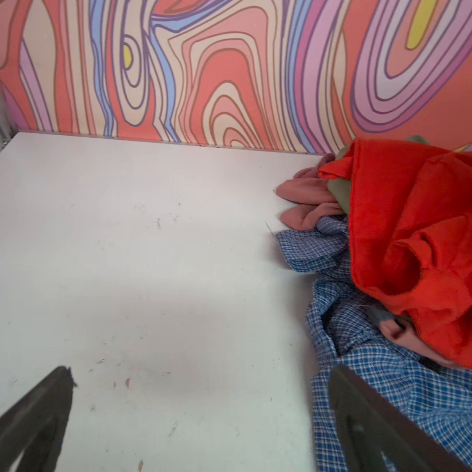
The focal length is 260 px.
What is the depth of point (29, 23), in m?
0.437
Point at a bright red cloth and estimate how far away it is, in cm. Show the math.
Position in the image: (462, 222)
Opposite edges: (446, 150), (446, 357)
Apparent span = 357 - 150 = 207 px
Actual span ~ 18.4 cm
Depth = focal length * actual span / apparent span = 260 * 18.4 / 207 = 23.1 cm
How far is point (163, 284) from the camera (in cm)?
32.8
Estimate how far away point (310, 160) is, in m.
0.525
